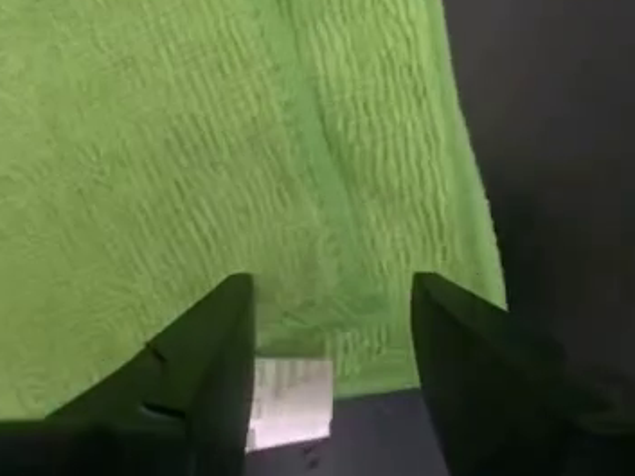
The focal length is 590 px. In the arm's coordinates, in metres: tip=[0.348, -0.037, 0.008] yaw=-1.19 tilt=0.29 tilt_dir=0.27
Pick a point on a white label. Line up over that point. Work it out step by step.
White label: at (288, 396)
Where the gripper would land: (324, 286)
Offset right in the picture ≈ -0.008 m
Offset up in the picture ≈ -0.023 m
Picture right, in the arm's axes = (cos(yaw), sin(yaw)) = (cos(-1.19), sin(-1.19)) = (0.372, -0.928)
Picture up, in the arm's axes = (-sin(yaw), cos(yaw)) = (0.928, 0.372)
Move = offset right * picture right + offset up * picture up = -0.008 * (0.372, -0.928) + (-0.023) * (0.928, 0.372) = (-0.024, -0.001) m
Goal = tip + move = (0.348, -0.037) + (-0.024, -0.001) = (0.324, -0.038) m
Length of the move = sqrt((-0.024)^2 + (-0.001)^2) = 0.024 m
Lined up already (within 0.02 m)? 0.024 >= 0.02, so no
